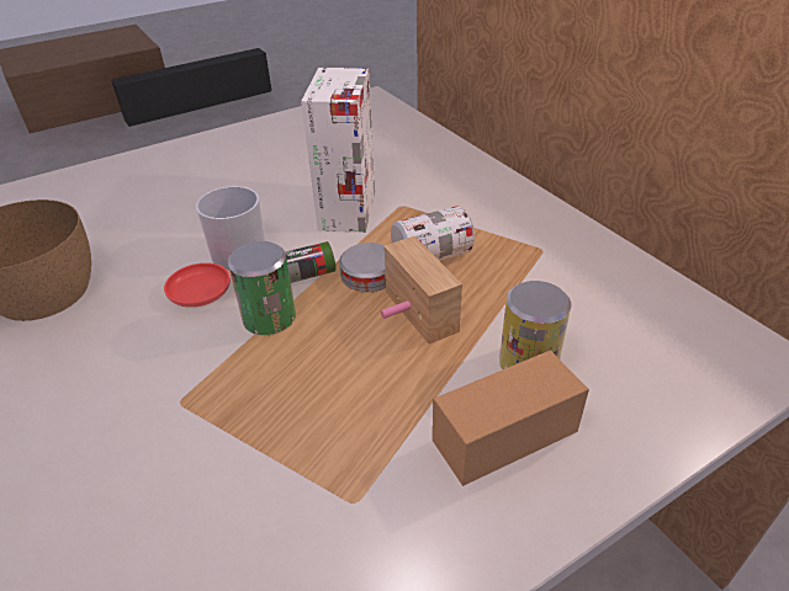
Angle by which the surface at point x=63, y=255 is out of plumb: 1°
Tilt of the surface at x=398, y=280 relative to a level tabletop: 90°
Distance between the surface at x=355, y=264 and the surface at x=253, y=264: 17.0 centimeters
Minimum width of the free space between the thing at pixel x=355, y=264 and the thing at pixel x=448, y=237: 0.9 centimeters
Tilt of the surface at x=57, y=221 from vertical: 4°
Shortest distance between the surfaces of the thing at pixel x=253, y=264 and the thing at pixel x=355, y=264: 8.4 centimeters
